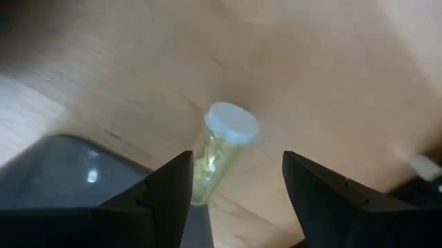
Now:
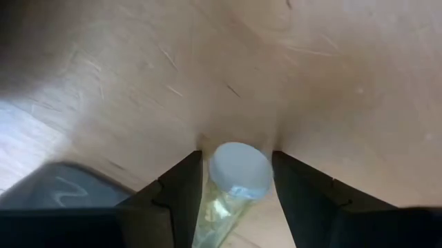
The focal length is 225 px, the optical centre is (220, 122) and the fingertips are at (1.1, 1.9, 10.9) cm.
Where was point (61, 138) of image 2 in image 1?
[62, 110]
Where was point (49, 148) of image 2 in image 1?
[49, 121]
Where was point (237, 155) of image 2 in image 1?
[228, 111]
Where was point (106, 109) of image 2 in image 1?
[106, 81]
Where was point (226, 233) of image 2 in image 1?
[216, 181]
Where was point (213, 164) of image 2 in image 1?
[209, 118]
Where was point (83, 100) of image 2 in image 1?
[85, 74]
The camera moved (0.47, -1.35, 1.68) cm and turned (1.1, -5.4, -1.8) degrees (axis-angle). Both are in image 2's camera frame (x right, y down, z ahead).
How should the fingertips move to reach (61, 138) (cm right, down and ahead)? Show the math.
Match in image 1: (62, 110)
Lens distortion: small
Without the rotation = (62, 110) rotated by (-1.1, 5.4, 1.8) degrees = (92, 111)
Parallax in x = 92 − 61 = 31 px
Pixels from centre = 92 − 220 = -128 px
Depth = (focal length × move right − pixels from centre × move ahead) / parallax = (225 × 0.47 − (-128) × 1.68) / 31 = (105.75 − (-215.04)) / 31 = 320.79 / 31 = 10.3 cm
Right of the camera = (x − centre x) × depth / focal length = (61 − 220) × 10.3 / 225 = -7.3 cm
Down from the camera = (y − centre y) × depth / focal length = (138 − 122) × 10.3 / 225 = 0.7 cm
Offset = (right, down, depth) − fingertips = (-7.3, 0.7, 10.3) − (1.1, 1.9, 10.9) = (-8.4, -1.2, -0.6) cm
Is that point where the fingertips would close? no
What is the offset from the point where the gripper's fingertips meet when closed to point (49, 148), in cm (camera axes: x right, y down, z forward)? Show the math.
Match in image 1: (49, 121)
Lens distortion: small
Without the rotation = (49, 121) rotated by (-1.1, 5.4, 1.8) degrees = (80, 121)
Parallax in x = 80 − 49 = 31 px
Pixels from centre = 80 − 220 = -140 px
Depth = (focal length × move right − pixels from centre × move ahead) / parallax = (225 × 0.47 − (-140) × 1.68) / 31 = (105.75 − (-235.2)) / 31 = 340.95 / 31 = 11.0 cm
Right of the camera = (x − centre x) × depth / focal length = (49 − 220) × 11.0 / 225 = -8.4 cm
Down from the camera = (y − centre y) × depth / focal length = (148 − 122) × 11.0 / 225 = 1.3 cm
Offset = (right, down, depth) − fingertips = (-8.4, 1.3, 11.0) − (1.1, 1.9, 10.9) = (-9.5, -0.6, 0.1) cm
Is that point where the fingertips would close? no
